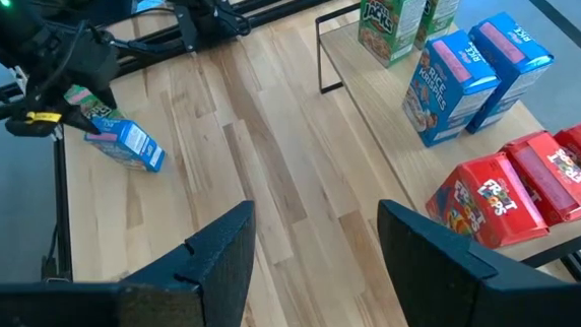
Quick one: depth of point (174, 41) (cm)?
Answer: 72.7
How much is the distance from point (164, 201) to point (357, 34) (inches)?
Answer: 17.1
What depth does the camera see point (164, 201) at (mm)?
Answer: 591
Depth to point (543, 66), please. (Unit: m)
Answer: 0.315
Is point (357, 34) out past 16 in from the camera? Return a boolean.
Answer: true
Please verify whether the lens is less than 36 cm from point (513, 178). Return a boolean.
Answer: true
